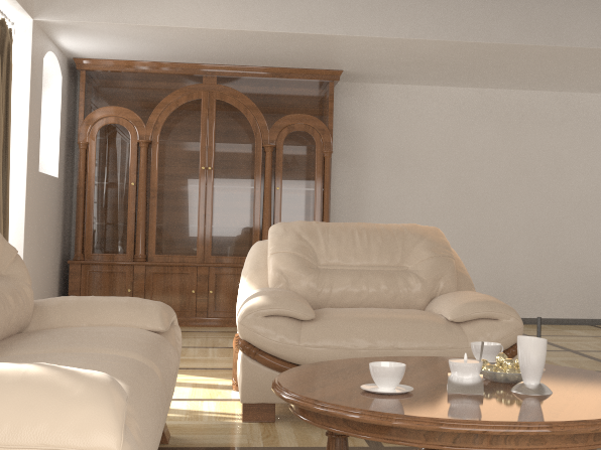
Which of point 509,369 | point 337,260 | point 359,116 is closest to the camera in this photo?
point 509,369

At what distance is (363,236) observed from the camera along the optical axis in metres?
4.67

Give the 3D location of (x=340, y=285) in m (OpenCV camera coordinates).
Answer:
(0.20, 0.30, 4.49)

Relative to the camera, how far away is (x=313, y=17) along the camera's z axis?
21.4 feet

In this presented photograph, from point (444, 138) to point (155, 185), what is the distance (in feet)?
9.27

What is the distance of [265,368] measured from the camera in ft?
13.0

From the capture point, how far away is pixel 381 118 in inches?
338

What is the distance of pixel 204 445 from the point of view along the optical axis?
351 centimetres

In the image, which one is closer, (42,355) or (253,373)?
(42,355)

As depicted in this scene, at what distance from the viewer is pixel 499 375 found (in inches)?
105

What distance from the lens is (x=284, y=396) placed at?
2500mm

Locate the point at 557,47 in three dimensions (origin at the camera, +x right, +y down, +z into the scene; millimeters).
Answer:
(1964, -1357, 6742)

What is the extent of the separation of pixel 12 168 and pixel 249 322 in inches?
122

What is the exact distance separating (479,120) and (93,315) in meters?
6.04

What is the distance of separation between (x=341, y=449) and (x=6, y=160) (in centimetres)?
415

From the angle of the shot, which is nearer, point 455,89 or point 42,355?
point 42,355

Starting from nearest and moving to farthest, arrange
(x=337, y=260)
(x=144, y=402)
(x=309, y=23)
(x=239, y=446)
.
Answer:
(x=144, y=402), (x=239, y=446), (x=337, y=260), (x=309, y=23)

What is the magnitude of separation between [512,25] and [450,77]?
150cm

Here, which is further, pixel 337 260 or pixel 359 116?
pixel 359 116

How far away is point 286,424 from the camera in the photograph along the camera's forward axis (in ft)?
12.9

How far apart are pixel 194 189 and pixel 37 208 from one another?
1529 mm

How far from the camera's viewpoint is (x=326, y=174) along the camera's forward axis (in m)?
7.95

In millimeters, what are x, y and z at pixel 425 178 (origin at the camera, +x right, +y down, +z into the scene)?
(1208, -450, 8623)
